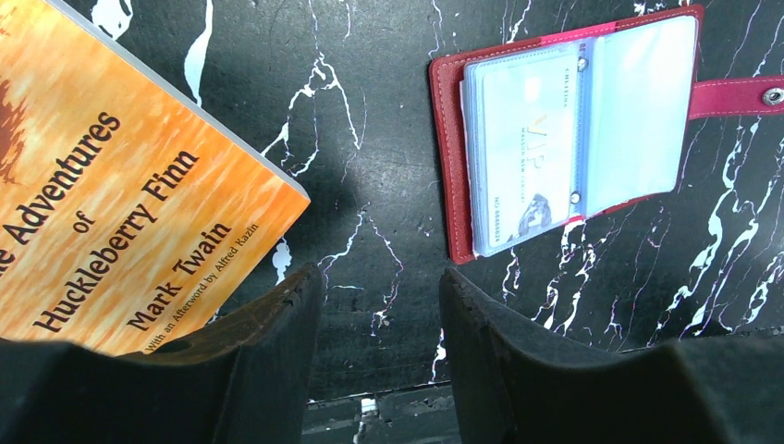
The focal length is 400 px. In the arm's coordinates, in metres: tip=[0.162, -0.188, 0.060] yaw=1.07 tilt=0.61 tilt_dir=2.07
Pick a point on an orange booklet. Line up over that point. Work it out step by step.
Orange booklet: pixel (148, 207)
Spot straight below the gripper: (345, 230)
Error right in the image ≈ -0.075 m
Error up in the image ≈ 0.027 m
Image right, in the arm's axes = (cos(yaw), sin(yaw)) = (cos(1.07), sin(1.07)) = (0.480, 0.877)
Image up, in the arm's axes = (-sin(yaw), cos(yaw)) = (-0.877, 0.480)
Move = error right × image right + error up × image up = -0.075 × (0.480, 0.877) + 0.027 × (-0.877, 0.480) = (-0.060, -0.053) m
New position = tip + move = (0.162, -0.188) + (-0.060, -0.053) = (0.102, -0.241) m
Length of the move = √((-0.060)² + (-0.053)²) = 0.080 m
Lined up already (within 0.02 m)? 0.080 ≥ 0.02, so no
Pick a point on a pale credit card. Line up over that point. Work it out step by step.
Pale credit card: pixel (529, 90)
Spot straight below the gripper: (345, 230)
Error right in the image ≈ 0.084 m
Error up in the image ≈ 0.063 m
Image right, in the arm's axes = (cos(yaw), sin(yaw)) = (cos(1.07), sin(1.07)) = (0.480, 0.877)
Image up, in the arm's axes = (-sin(yaw), cos(yaw)) = (-0.877, 0.480)
Move = error right × image right + error up × image up = 0.084 × (0.480, 0.877) + 0.063 × (-0.877, 0.480) = (-0.015, 0.104) m
New position = tip + move = (0.162, -0.188) + (-0.015, 0.104) = (0.147, -0.084) m
Length of the move = √((-0.015)² + 0.104²) = 0.105 m
Lined up already (within 0.02 m)? 0.105 ≥ 0.02, so no
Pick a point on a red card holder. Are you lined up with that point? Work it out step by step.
Red card holder: pixel (744, 90)
Spot straight below the gripper: (345, 230)
Error right in the image ≈ 0.228 m
Error up in the image ≈ 0.061 m
Image right, in the arm's axes = (cos(yaw), sin(yaw)) = (cos(1.07), sin(1.07)) = (0.480, 0.877)
Image up, in the arm's axes = (-sin(yaw), cos(yaw)) = (-0.877, 0.480)
Move = error right × image right + error up × image up = 0.228 × (0.480, 0.877) + 0.061 × (-0.877, 0.480) = (0.056, 0.229) m
New position = tip + move = (0.162, -0.188) + (0.056, 0.229) = (0.218, 0.041) m
Length of the move = √(0.056² + 0.229²) = 0.236 m
Lined up (within 0.02 m)? 0.236 ≥ 0.02, so no
